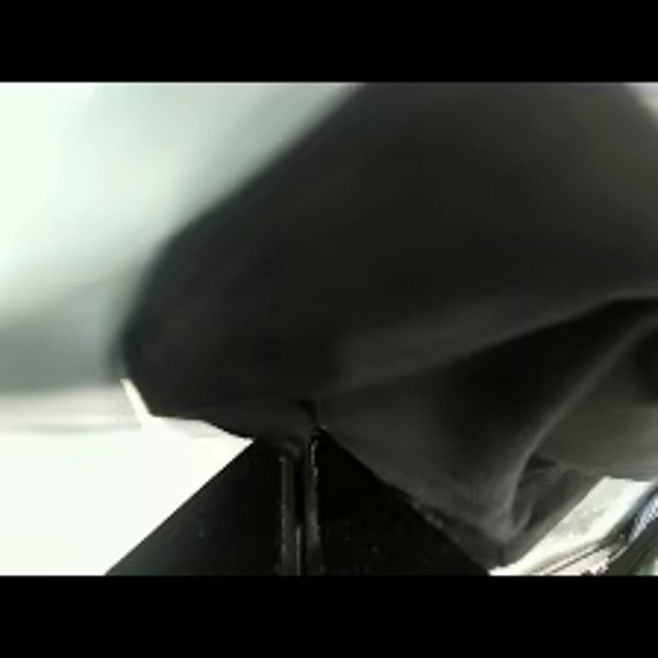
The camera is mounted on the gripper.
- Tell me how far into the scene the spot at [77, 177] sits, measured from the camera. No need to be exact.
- 11 cm
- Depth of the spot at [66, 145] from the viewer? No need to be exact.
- 11 cm
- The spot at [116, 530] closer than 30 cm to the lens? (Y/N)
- Y
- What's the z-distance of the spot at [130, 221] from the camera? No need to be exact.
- 12 cm
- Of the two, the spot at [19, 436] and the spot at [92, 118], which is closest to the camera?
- the spot at [92, 118]
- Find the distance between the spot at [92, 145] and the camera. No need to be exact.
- 11 cm
